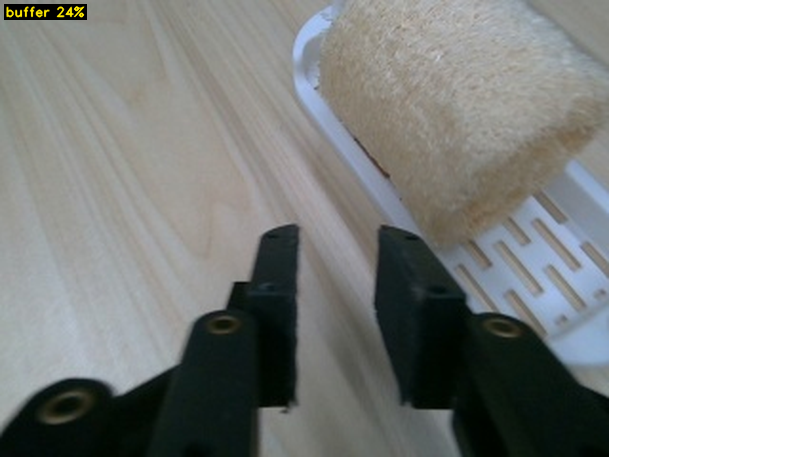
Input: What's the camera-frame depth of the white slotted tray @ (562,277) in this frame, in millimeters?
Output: approximately 145 millimetres
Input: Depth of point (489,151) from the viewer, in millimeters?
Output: approximately 102 millimetres
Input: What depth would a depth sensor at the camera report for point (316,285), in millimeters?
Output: approximately 146 millimetres
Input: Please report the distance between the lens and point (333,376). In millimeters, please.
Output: approximately 133 millimetres
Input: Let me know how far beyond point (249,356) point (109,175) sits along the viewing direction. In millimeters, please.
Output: approximately 102 millimetres
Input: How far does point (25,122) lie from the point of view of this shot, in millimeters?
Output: approximately 174 millimetres
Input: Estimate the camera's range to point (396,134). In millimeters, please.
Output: approximately 127 millimetres
